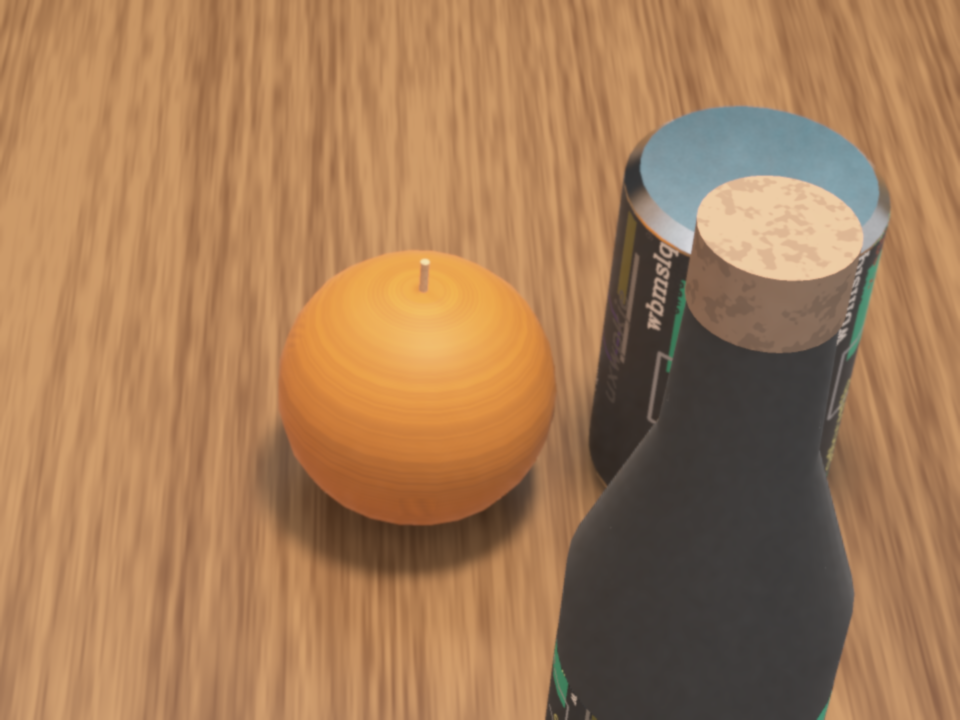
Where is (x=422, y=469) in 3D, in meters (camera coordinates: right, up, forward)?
(-0.016, -0.030, 0.612)

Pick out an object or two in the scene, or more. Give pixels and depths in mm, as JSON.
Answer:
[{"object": "bottle", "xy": [725, 489], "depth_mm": 422}]

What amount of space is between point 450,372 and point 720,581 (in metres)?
0.190

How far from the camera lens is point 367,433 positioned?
1.999 ft

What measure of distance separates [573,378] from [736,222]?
31.2 centimetres

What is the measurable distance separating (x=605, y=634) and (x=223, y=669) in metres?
0.194

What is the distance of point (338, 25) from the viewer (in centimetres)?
84.9

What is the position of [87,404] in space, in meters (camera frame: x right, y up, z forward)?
(-0.121, -0.014, 0.685)

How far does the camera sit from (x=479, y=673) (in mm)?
616

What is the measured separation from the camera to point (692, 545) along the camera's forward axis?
16.87 inches

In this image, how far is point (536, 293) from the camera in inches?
29.09

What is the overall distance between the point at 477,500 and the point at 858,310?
119 millimetres

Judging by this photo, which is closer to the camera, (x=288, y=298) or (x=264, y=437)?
(x=264, y=437)

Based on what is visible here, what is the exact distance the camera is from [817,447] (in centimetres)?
42.6

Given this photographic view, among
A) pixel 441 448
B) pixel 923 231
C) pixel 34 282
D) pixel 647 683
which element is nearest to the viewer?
pixel 647 683

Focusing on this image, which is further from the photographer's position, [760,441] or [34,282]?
[34,282]

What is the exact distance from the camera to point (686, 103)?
2.708ft

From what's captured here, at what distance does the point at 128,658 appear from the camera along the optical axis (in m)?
0.612
